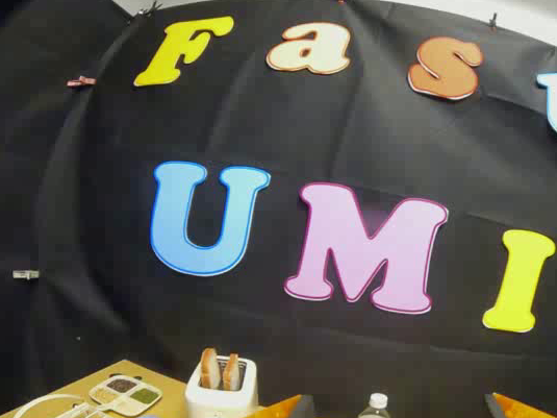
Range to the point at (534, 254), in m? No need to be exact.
0.63 m.
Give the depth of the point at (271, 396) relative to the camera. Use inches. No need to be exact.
29 in.
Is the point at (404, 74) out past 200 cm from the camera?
No.
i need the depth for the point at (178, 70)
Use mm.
938 mm.
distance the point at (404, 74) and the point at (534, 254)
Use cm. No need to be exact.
61 cm.
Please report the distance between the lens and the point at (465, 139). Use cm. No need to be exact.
71 cm.
